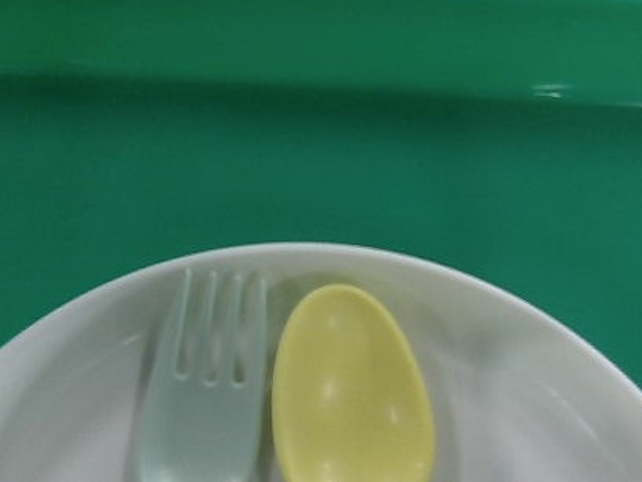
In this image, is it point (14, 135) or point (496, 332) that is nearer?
point (496, 332)

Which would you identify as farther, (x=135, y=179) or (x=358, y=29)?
(x=135, y=179)

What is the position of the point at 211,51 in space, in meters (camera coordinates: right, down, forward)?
(-0.025, -0.043, 0.166)

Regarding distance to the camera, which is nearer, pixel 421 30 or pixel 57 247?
pixel 421 30

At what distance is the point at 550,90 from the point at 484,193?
2.9 centimetres

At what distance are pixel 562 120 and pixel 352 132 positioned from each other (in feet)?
0.163

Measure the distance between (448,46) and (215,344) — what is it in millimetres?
81

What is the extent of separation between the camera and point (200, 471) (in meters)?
0.154

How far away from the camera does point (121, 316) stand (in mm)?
155

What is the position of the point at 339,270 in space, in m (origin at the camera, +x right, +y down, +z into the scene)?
(0.004, 0.006, 0.152)

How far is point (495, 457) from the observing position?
158mm

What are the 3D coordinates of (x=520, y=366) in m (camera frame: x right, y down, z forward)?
(0.043, 0.027, 0.155)

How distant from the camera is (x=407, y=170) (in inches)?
6.78

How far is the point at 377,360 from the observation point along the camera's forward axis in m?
0.153

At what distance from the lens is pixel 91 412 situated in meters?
0.163

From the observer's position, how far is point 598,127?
17.1 centimetres

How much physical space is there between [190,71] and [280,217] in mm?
40

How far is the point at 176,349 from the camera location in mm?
156

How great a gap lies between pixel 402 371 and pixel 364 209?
0.040 metres

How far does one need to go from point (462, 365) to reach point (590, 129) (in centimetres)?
6.4

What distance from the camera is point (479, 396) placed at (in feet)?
0.524
